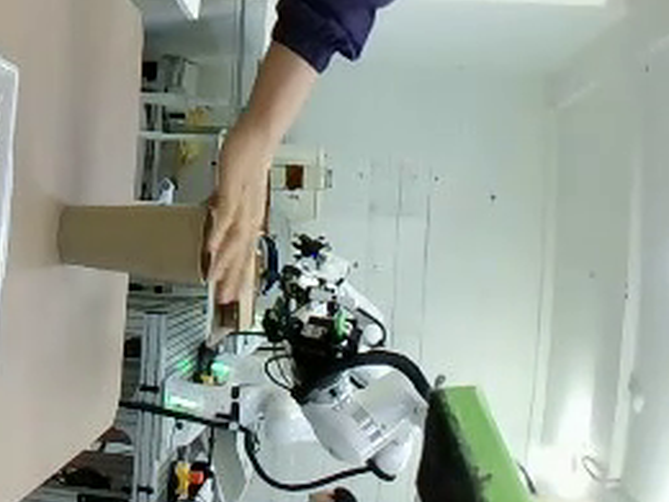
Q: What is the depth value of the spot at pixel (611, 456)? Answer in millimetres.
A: 4162 mm
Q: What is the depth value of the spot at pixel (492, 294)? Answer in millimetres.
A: 5156 mm
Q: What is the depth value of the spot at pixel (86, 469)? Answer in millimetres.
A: 2566 mm
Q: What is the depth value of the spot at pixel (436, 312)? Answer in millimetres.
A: 5181 mm
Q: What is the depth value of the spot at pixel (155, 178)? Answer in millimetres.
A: 4477 mm
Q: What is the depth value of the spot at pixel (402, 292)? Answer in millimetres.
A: 5169 mm
